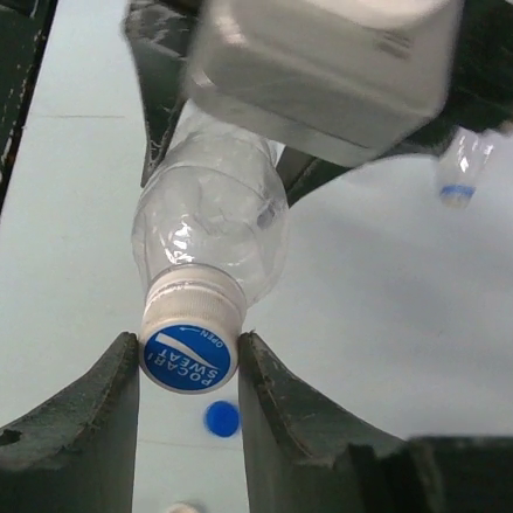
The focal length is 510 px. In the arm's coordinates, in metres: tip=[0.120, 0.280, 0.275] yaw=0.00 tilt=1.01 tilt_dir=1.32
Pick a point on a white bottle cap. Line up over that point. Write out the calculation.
White bottle cap: pixel (195, 298)
Going straight down, the gripper lands at: (188, 341)
Error right in the picture: about 0.000 m
Error up in the picture: about 0.012 m
Picture right, in the arm's axes = (cos(yaw), sin(yaw)) = (cos(0.00), sin(0.00)) = (1.000, 0.000)
Picture up, in the arm's axes = (-sin(yaw), cos(yaw)) = (0.000, 1.000)
Move = error right * picture right + error up * picture up = 0.000 * (1.000, 0.000) + 0.012 * (0.000, 1.000) = (0.000, 0.012) m
New position = tip + move = (0.120, 0.280) + (0.000, 0.012) = (0.120, 0.292) m
Length of the move = sqrt(0.000^2 + 0.012^2) = 0.012 m
Lined up already (within 0.02 m)? 0.012 < 0.02, so yes
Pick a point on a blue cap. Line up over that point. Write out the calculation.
Blue cap: pixel (222, 417)
Going straight down, the gripper lands at: (188, 341)
Error right in the picture: about 0.128 m
Error up in the picture: about -0.077 m
Picture right, in the arm's axes = (cos(yaw), sin(yaw)) = (cos(0.00), sin(0.00)) = (1.000, 0.000)
Picture up, in the arm's axes = (-sin(yaw), cos(yaw)) = (0.000, 1.000)
Move = error right * picture right + error up * picture up = 0.128 * (1.000, 0.000) + (-0.077) * (0.000, 1.000) = (0.128, -0.077) m
New position = tip + move = (0.120, 0.280) + (0.128, -0.077) = (0.248, 0.203) m
Length of the move = sqrt(0.128^2 + (-0.077)^2) = 0.149 m
Lined up already (within 0.02 m)? 0.149 >= 0.02, so no
